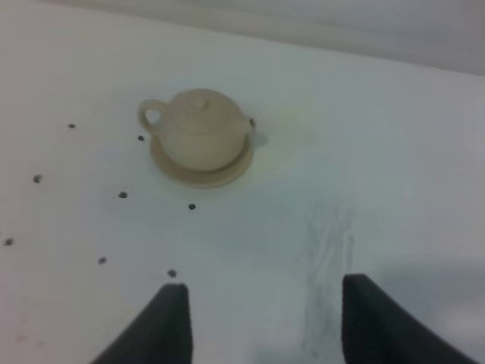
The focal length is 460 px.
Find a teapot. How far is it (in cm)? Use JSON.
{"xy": [202, 129], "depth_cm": 44.1}
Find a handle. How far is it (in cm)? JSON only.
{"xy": [147, 105], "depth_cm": 45.6}
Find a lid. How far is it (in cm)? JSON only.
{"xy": [199, 110], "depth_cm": 44.4}
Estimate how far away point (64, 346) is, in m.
0.39
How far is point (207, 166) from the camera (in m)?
0.46
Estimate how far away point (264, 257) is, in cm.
44.2
